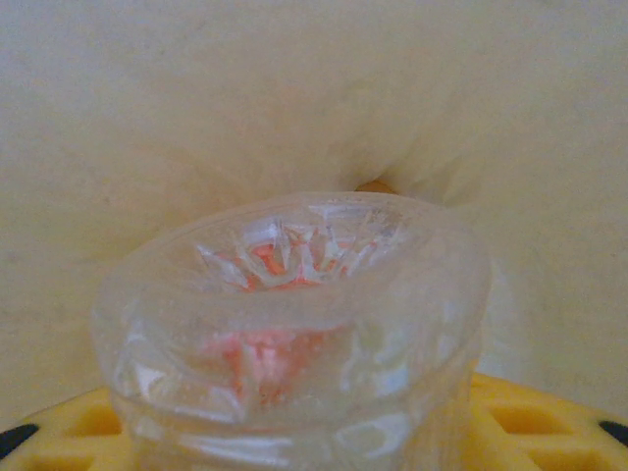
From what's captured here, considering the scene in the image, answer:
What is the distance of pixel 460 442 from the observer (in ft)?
0.206

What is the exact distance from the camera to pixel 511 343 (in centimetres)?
24.3

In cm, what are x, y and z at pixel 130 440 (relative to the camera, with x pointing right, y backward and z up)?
(-2.8, -5.9, -3.1)

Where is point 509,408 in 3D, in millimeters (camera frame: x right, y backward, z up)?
(37, -70, -31)

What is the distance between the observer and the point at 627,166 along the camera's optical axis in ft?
0.425

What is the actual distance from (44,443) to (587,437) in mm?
82

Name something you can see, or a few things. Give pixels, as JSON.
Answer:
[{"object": "pale bag liner", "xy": [294, 88]}, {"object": "clear bottle", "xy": [294, 304]}]

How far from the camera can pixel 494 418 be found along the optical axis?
71 mm

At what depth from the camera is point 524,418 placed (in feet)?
0.226

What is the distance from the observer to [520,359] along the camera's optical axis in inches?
9.46

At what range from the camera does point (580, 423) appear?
61 mm

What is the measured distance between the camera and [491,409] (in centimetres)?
6.8
